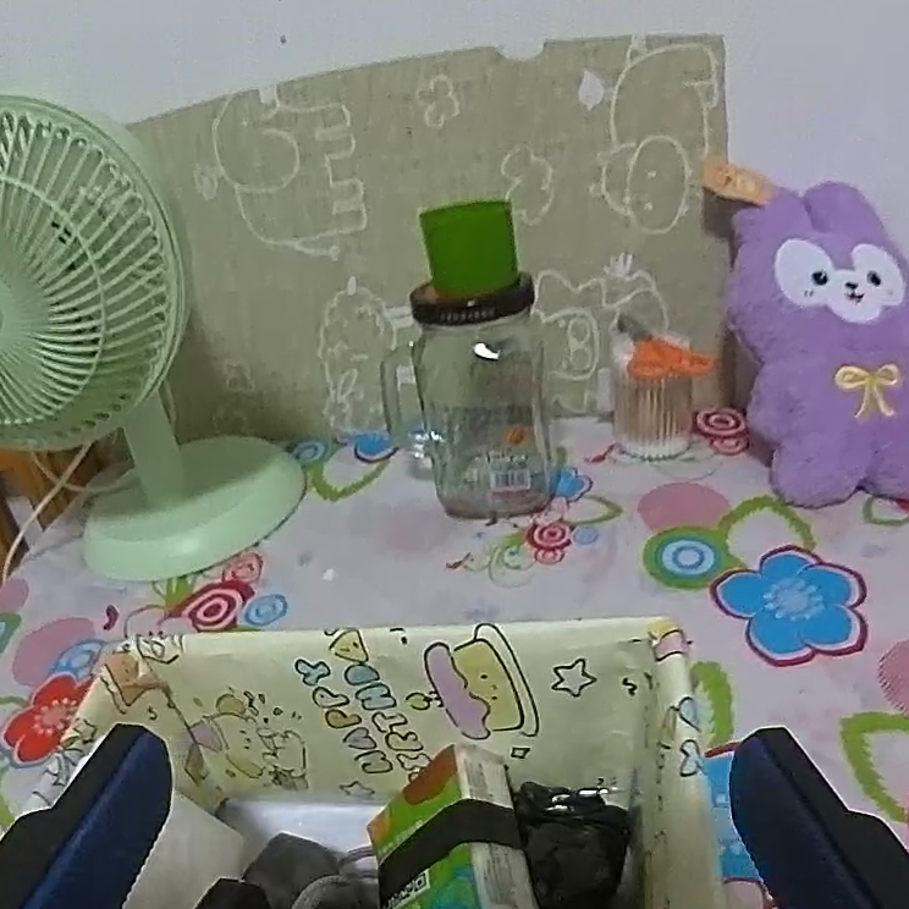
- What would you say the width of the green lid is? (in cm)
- Approximately 4.8 centimeters
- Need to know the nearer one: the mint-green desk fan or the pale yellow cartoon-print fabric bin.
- The pale yellow cartoon-print fabric bin
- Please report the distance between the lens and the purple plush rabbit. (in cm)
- Approximately 40.2 centimeters
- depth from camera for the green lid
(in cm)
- Approximately 38.6 centimeters
